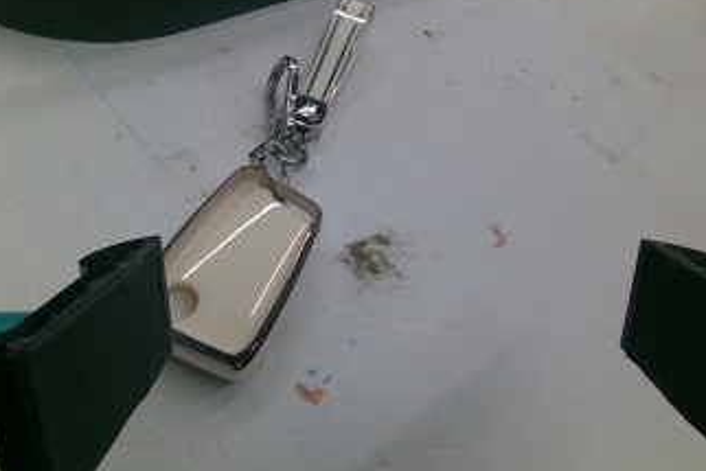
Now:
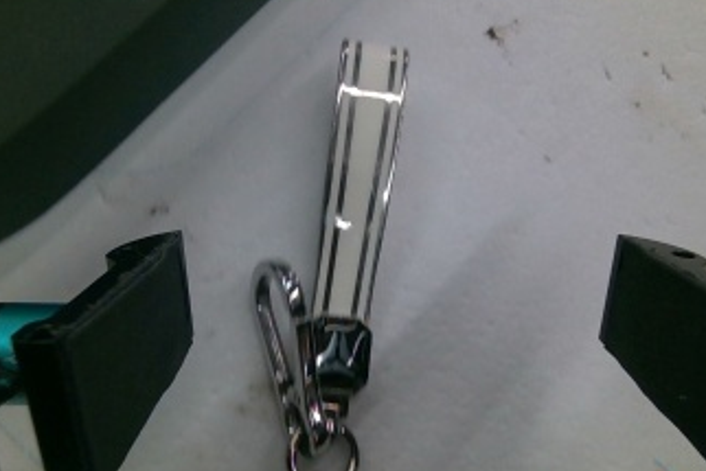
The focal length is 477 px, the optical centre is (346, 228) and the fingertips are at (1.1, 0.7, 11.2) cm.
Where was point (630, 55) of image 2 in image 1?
[506, 59]
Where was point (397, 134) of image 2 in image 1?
[360, 35]
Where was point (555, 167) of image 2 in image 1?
[452, 89]
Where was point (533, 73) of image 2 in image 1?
[447, 53]
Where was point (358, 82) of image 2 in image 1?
[344, 11]
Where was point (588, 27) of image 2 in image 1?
[483, 43]
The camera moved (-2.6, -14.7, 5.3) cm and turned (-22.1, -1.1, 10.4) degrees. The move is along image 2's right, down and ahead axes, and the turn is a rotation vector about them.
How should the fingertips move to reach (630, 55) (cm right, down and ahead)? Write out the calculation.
In image 1: (506, 59)
Lens distortion: small
Corrected for the turn = (506, 59) rotated by (22.1, 1.1, -10.4) degrees = (500, -236)
Shift in y = -236 - 55 = -291 px
Pixels from centre = -236 - 228 = -464 px
Depth = (focal length * move down - pixels from centre * move ahead) / shift = (477 * (-14.7) - (-464) * 5.3) / (-291) = (-7011.9 - (-2459.2)) / (-291) = -4552.7 / (-291) = 15.6 cm
Right of the camera = (x - centre x) * depth / focal length = (630 - 346) * 15.6 / 477 = 9.3 cm
Down from the camera = (y - centre y) * depth / focal length = (55 - 228) * 15.6 / 477 = -5.7 cm
Offset = (right, down, depth) - fingertips = (9.3, -5.7, 15.6) - (1.1, 0.7, 11.2) = (8.2, -6.4, 4.4) cm
Between the fingers? no
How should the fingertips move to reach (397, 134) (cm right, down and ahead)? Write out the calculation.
In image 1: (360, 35)
Lens distortion: small
Corrected for the turn = (360, 35) rotated by (22.1, 1.1, -10.4) degrees = (309, -234)
Shift in y = -234 - 134 = -368 px
Pixels from centre = -234 - 228 = -462 px
Depth = (focal length * move down - pixels from centre * move ahead) / shift = (477 * (-14.7) - (-462) * 5.3) / (-368) = (-7011.9 - (-2448.6)) / (-368) = -4563.3 / (-368) = 12.4 cm
Right of the camera = (x - centre x) * depth / focal length = (397 - 346) * 12.4 / 477 = 1.3 cm
Down from the camera = (y - centre y) * depth / focal length = (134 - 228) * 12.4 / 477 = -2.4 cm
Offset = (right, down, depth) - fingertips = (1.3, -2.4, 12.4) - (1.1, 0.7, 11.2) = (0.2, -3.1, 1.2) cm
Between the fingers? no
